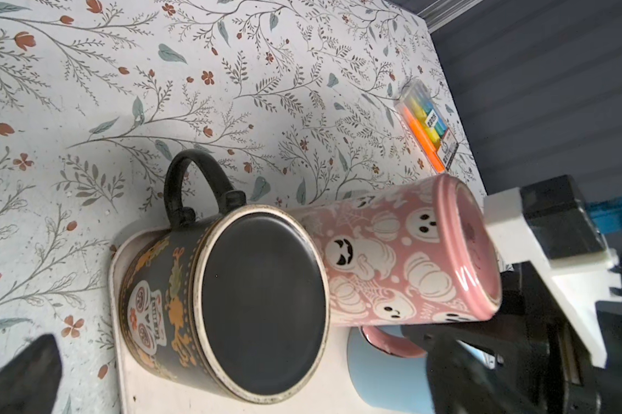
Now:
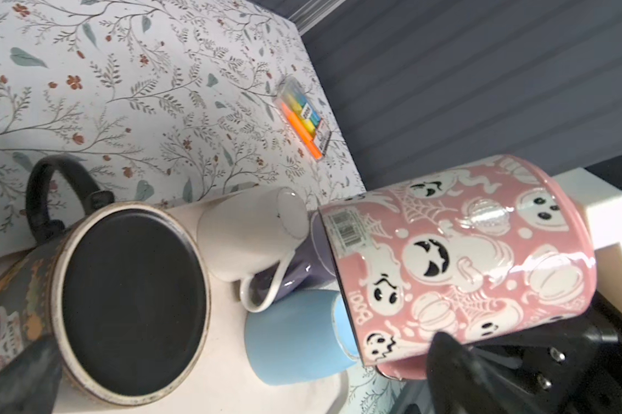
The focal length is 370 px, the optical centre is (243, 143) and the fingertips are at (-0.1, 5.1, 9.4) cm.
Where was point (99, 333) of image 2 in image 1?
[229, 328]
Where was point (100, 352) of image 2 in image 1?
[230, 346]
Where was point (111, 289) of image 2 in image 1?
[241, 288]
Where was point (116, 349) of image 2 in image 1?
[243, 346]
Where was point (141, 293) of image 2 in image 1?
[267, 296]
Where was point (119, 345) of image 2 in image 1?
[246, 343]
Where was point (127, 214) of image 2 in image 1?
[258, 216]
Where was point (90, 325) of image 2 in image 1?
[221, 319]
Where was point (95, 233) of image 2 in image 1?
[230, 232]
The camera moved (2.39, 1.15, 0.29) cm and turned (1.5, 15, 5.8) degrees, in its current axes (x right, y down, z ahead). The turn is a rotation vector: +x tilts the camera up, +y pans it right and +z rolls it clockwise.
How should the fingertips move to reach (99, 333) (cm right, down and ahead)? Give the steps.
In image 1: (229, 328)
Lens distortion: small
Corrected for the turn = (229, 328) rotated by (-1.5, -15, -5.8) degrees = (149, 353)
Shift in x = 149 - 99 = 50 px
Pixels from centre = 149 - 243 = -94 px
Depth = (focal length * move right - pixels from centre * move ahead) / shift = (370 * 2.39 - (-94) * 0.29) / 50 = (884.3 - (-27.26)) / 50 = 911.56 / 50 = 18.2 cm
Right of the camera: about -7.1 cm
Down from the camera: about 8.7 cm
Offset = (right, down, depth) - fingertips = (-7.1, 8.7, 18.2) - (-0.1, 5.1, 9.4) = (-7.0, 3.6, 8.8) cm
Between the fingers? no
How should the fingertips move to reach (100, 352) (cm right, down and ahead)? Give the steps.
In image 1: (230, 346)
Lens distortion: small
Corrected for the turn = (230, 346) rotated by (-1.5, -15, -5.8) degrees = (152, 372)
Shift in x = 152 - 100 = 52 px
Pixels from centre = 152 - 243 = -91 px
Depth = (focal length * move right - pixels from centre * move ahead) / shift = (370 * 2.39 - (-91) * 0.29) / 52 = (884.3 - (-26.39)) / 52 = 910.69 / 52 = 17.5 cm
Right of the camera: about -6.8 cm
Down from the camera: about 9.2 cm
Offset = (right, down, depth) - fingertips = (-6.8, 9.2, 17.5) - (-0.1, 5.1, 9.4) = (-6.7, 4.1, 8.1) cm
Between the fingers? no
